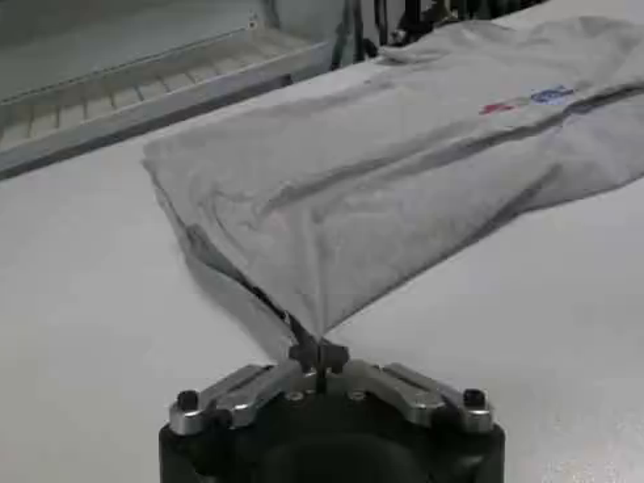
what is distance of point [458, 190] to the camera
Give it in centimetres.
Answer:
About 32.7 centimetres.
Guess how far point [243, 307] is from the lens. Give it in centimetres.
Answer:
About 26.2 centimetres.
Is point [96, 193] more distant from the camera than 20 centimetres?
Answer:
Yes.
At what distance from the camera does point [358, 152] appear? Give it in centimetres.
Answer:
About 40.1 centimetres.
